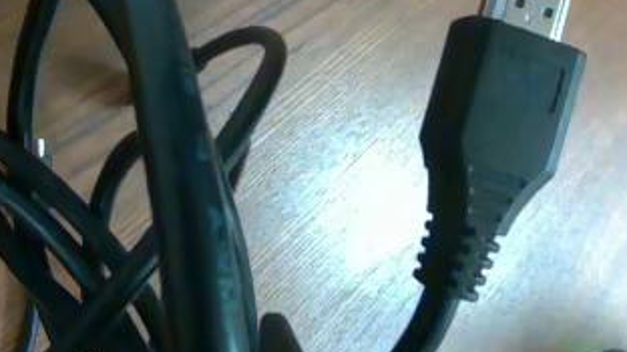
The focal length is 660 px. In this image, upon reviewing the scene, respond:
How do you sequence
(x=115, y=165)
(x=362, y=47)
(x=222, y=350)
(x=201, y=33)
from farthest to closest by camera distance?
(x=362, y=47) → (x=201, y=33) → (x=115, y=165) → (x=222, y=350)

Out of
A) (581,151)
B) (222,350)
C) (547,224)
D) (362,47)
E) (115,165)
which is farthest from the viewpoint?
(581,151)

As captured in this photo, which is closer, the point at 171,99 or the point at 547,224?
the point at 171,99

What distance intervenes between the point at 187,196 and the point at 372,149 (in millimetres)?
269

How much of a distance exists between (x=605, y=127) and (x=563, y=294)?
0.395 feet

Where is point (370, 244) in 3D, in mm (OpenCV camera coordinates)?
(27, 32, 324)

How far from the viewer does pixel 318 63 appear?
0.310 metres

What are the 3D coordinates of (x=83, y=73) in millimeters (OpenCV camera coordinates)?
(-88, -39, 240)

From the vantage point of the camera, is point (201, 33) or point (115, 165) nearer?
point (115, 165)

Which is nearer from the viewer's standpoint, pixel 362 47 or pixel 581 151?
pixel 362 47

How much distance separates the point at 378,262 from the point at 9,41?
19.7cm

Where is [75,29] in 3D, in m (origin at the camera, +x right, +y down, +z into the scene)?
(-0.091, -0.056, 0.238)

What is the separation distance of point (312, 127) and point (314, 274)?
0.067 m

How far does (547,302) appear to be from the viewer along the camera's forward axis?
1.331 ft

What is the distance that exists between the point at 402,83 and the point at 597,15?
201 millimetres

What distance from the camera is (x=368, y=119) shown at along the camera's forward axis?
1.074 ft

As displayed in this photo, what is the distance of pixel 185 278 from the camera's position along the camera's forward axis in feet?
0.199

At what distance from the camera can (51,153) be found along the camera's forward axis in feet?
0.760

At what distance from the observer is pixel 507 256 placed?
385 mm

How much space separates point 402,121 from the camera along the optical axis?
0.342 meters

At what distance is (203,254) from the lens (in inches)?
2.41

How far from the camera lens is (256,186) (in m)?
0.285

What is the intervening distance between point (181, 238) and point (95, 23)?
20.7 centimetres
